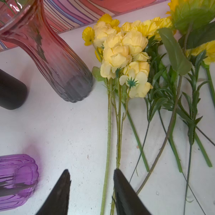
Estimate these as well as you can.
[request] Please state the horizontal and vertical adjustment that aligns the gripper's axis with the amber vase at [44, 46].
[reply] Left by 81 millimetres and up by 82 millimetres
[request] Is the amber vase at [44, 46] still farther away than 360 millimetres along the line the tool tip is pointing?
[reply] No
